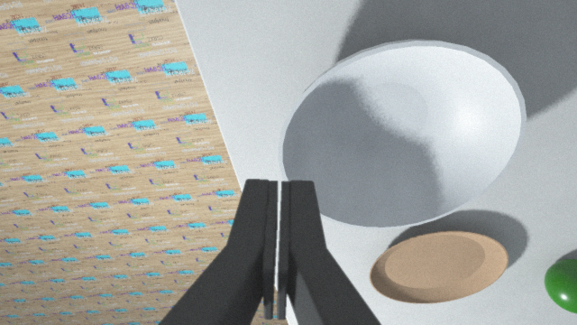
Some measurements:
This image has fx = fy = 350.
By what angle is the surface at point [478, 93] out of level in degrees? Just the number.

50

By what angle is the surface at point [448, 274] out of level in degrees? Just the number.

0

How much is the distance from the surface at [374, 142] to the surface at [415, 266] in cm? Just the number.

19.8

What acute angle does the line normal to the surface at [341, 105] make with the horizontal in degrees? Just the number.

84

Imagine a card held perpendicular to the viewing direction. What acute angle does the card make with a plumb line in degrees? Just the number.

48

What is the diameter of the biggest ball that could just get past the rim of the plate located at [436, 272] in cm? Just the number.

14.6

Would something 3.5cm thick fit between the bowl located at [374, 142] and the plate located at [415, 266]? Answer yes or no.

yes

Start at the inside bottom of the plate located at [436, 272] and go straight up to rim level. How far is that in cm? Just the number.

1.1

